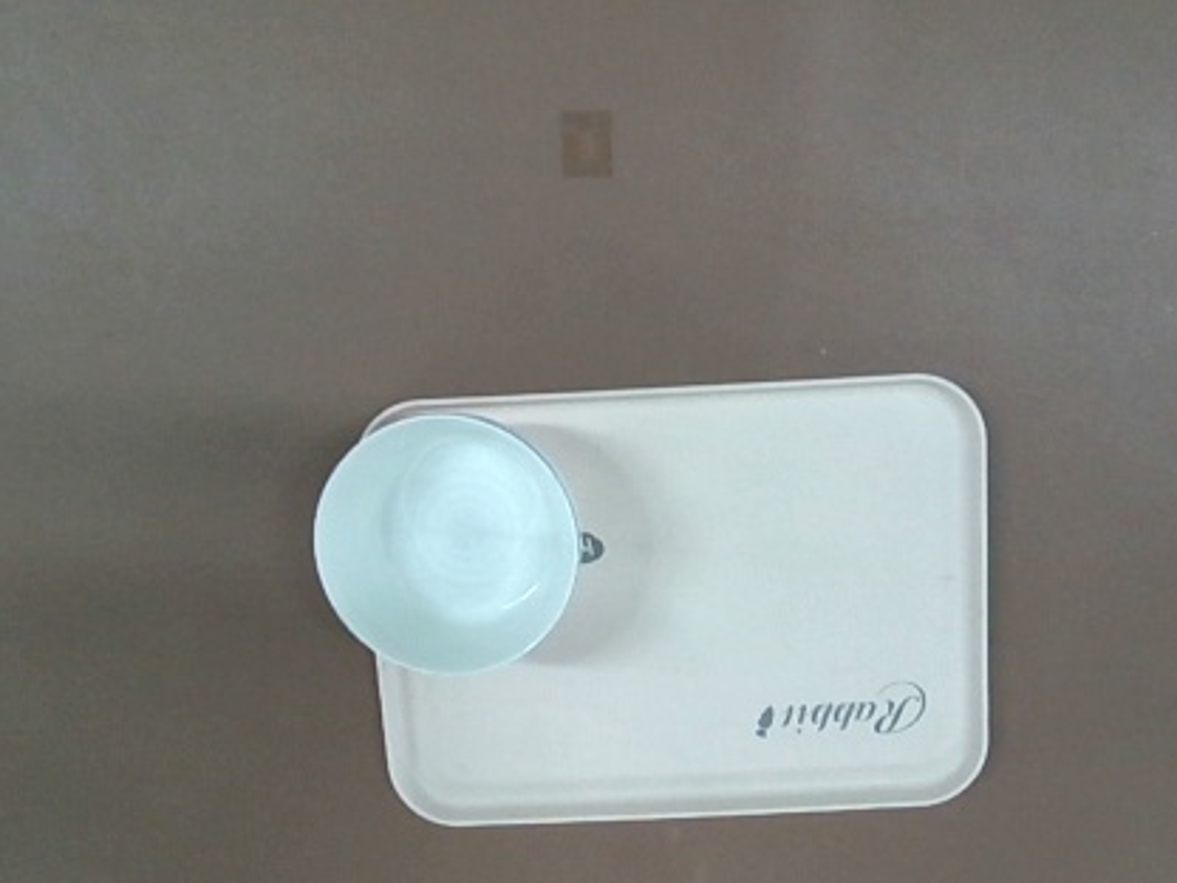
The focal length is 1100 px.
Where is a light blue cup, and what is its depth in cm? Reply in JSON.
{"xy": [445, 536], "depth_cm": 53.8}
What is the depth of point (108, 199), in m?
0.528
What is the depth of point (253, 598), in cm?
56.1
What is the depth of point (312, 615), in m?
0.562
